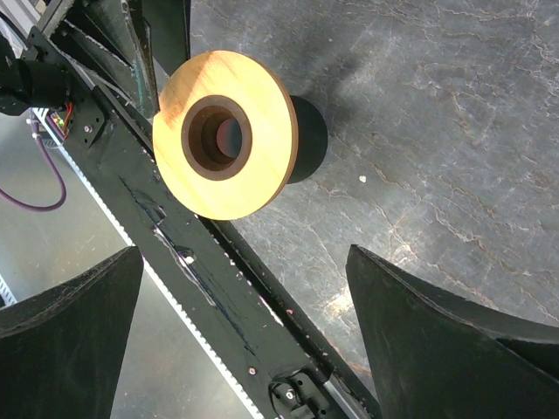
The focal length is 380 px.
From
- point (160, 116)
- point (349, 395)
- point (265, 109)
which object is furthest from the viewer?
point (349, 395)

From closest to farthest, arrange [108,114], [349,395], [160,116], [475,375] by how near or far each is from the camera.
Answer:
[475,375]
[160,116]
[349,395]
[108,114]

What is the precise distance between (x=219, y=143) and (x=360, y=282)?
7.52 inches

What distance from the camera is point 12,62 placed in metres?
0.425

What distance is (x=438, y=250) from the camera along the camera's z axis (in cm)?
35.9

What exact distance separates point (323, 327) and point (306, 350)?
0.132 feet

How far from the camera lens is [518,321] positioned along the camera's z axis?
0.082m

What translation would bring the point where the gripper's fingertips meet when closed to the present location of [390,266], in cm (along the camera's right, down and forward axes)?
(4.9, 0.0, -2.8)

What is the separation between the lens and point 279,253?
0.429 meters

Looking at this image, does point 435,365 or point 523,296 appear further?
point 523,296

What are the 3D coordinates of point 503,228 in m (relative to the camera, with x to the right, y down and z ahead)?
(0.189, 0.016, 0.334)

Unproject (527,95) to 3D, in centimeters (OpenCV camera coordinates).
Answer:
(19.4, -9.0, 31.1)

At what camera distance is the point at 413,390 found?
0.094m

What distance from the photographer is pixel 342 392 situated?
0.429 metres

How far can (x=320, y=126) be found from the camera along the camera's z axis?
1.216 ft

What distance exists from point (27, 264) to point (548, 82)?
779mm

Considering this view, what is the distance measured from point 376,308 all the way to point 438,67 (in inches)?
11.10

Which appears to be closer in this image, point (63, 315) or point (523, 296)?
point (63, 315)

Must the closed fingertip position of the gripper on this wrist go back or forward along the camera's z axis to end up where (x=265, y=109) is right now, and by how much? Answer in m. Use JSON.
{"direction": "forward", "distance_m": 0.099}

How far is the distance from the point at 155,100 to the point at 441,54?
0.793 ft

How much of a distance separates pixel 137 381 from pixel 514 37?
632 millimetres

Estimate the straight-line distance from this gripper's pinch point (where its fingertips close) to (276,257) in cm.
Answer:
28.6

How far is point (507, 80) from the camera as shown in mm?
315

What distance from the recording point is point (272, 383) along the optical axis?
0.456 metres

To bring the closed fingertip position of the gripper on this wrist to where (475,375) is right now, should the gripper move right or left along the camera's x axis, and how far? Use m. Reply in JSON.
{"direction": "right", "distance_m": 0.049}

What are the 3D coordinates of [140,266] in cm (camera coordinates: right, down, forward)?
(-5.5, 2.3, 14.5)

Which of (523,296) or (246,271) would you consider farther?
(246,271)
